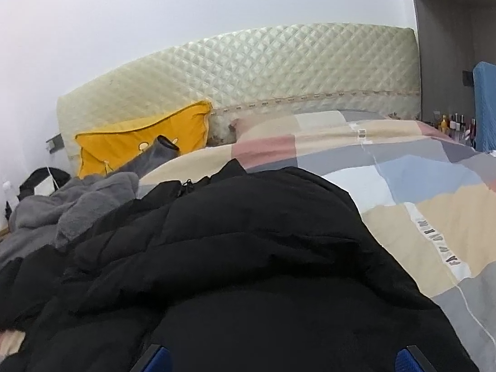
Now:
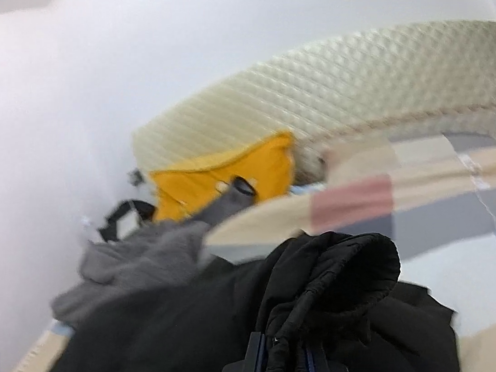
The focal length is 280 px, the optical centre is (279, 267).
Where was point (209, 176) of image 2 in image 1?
[132, 137]
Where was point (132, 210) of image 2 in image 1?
[49, 176]
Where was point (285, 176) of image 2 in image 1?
[202, 138]
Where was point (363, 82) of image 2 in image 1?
[276, 66]
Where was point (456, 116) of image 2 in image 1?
[351, 98]
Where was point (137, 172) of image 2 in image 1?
[56, 139]
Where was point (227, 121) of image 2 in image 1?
[152, 90]
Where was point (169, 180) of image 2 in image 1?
[92, 141]
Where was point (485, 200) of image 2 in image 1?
[367, 149]
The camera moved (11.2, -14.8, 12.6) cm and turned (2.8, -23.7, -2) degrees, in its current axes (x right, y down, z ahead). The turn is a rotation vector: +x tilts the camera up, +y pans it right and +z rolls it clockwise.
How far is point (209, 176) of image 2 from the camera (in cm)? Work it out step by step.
In image 1: (132, 137)
Lens distortion: too large to triangulate
Depth by eye ≈ 98.5 cm
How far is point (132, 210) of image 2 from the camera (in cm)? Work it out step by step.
In image 1: (49, 176)
Lens distortion: too large to triangulate
Depth by eye ≈ 133.8 cm
